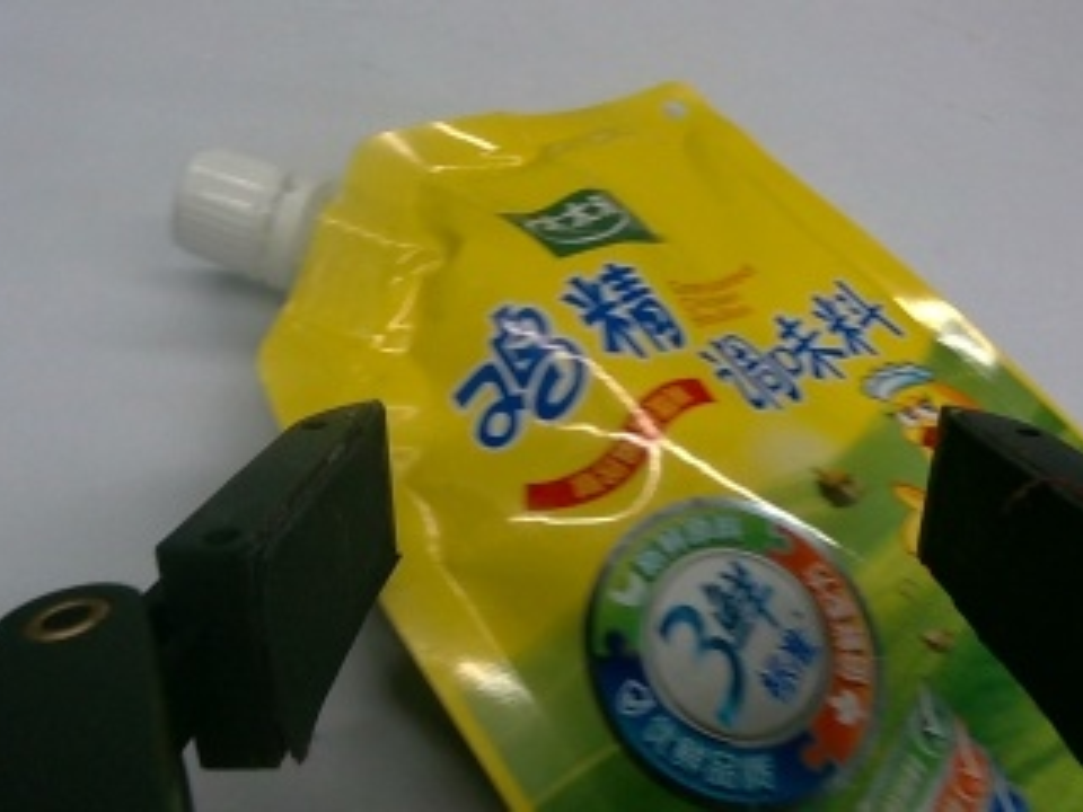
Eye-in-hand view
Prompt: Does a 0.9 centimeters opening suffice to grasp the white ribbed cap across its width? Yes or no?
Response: no

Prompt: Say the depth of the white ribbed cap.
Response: It's about 12.7 centimeters away.

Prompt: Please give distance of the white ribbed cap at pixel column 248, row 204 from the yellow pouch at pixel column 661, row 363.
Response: That's roughly 7.7 centimeters.

